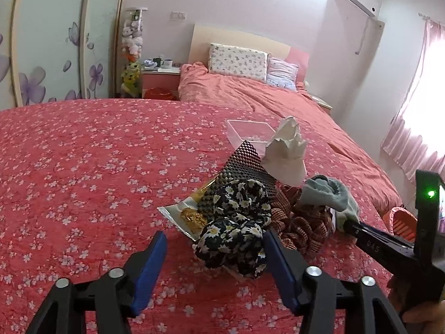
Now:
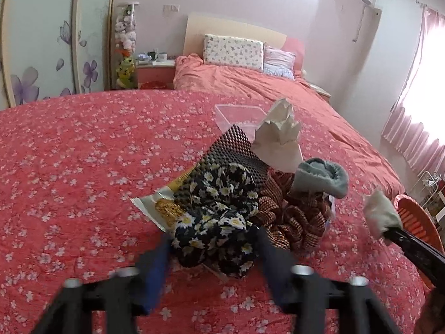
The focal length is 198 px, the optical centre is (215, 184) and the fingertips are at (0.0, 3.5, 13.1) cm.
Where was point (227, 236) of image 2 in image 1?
[247, 242]
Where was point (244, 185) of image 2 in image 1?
[260, 199]
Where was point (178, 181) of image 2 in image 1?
[199, 192]
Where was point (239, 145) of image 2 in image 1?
[250, 159]
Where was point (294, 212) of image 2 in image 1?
[300, 223]
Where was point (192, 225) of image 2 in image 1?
[218, 234]
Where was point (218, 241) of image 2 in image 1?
[241, 247]
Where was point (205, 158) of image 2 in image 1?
[223, 172]
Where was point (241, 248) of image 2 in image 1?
[258, 253]
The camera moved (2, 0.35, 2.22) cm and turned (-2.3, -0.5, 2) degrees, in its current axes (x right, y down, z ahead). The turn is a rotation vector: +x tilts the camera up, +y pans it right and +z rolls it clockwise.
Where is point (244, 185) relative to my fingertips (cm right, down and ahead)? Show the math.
In image 1: (260, 199)
Lens distortion: small
Without the rotation = (260, 199) rotated by (2.3, 0.5, -2) degrees = (262, 189)
Parallax in x = 262 - 244 = 18 px
Pixels from centre = 262 - 215 = 47 px
Depth = (focal length * move right - pixels from centre * move ahead) / parallax = (198 * 2 - 47 * 2.22) / 18 = (396 - 104.34) / 18 = 291.66 / 18 = 16.2 cm
Right of the camera = (x - centre x) * depth / focal length = (244 - 215) * 16.2 / 198 = 2.4 cm
Down from the camera = (y - centre y) * depth / focal length = (185 - 184) * 16.2 / 198 = 0.1 cm
Offset = (right, down, depth) - fingertips = (2.4, 0.1, 16.2) - (0.0, 3.5, 13.1) = (2.4, -3.4, 3.1) cm
Between the fingers? no
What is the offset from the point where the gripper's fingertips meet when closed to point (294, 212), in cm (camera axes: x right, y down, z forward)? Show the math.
In image 1: (300, 223)
Lens distortion: small
Without the rotation = (300, 223) rotated by (2.3, 0.5, -2) degrees = (303, 212)
Parallax in x = 303 - 294 = 9 px, too small to triangulate
Depth ≈ 16.6 cm
Right of the camera ≈ 7.1 cm
Down from the camera ≈ 2.6 cm
Offset = (right, down, depth) - fingertips = (7.1, 2.6, 16.6) - (0.0, 3.5, 13.1) = (7.1, -0.9, 3.5) cm
Between the fingers? no
